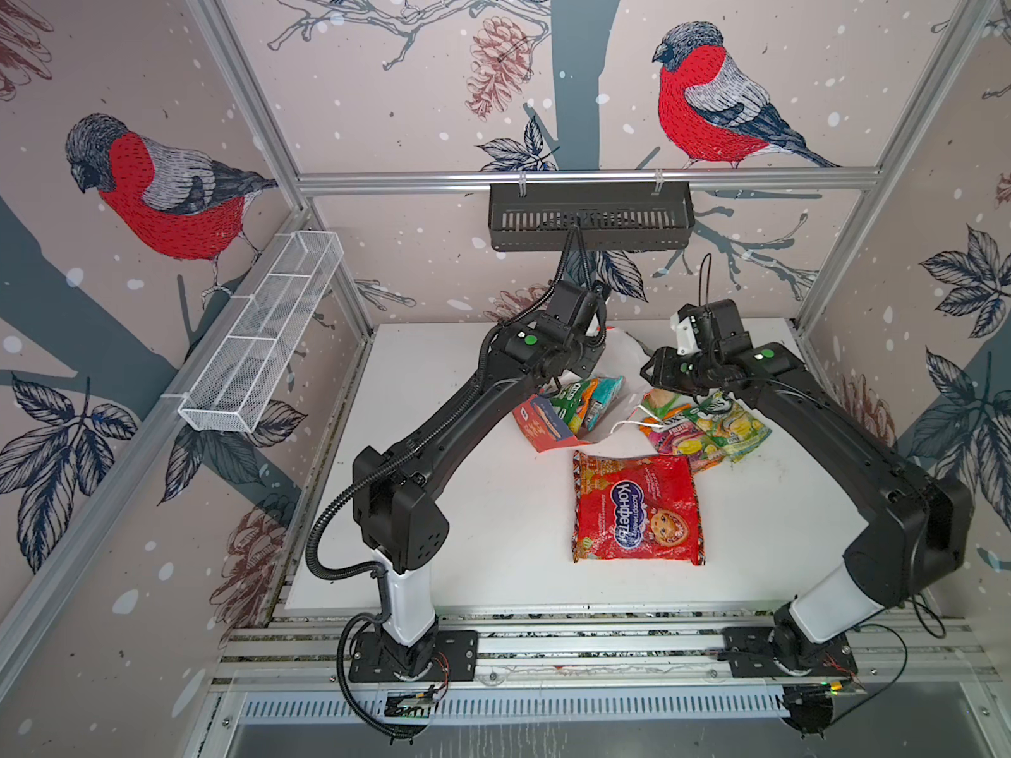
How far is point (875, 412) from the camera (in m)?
0.985
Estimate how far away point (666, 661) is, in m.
0.747
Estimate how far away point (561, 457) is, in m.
0.976
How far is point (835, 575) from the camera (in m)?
0.552
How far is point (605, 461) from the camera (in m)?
0.936
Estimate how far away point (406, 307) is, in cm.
123.1
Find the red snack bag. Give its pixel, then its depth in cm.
(641, 506), 85.3 cm
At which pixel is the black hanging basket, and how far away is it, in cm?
(517, 220), 95.4 cm
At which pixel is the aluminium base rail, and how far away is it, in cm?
(526, 652), 76.3 cm
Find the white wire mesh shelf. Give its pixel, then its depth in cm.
(231, 388), 71.8 cm
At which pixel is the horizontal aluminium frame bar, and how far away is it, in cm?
(305, 181), 94.3 cm
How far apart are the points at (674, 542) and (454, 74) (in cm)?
93.1
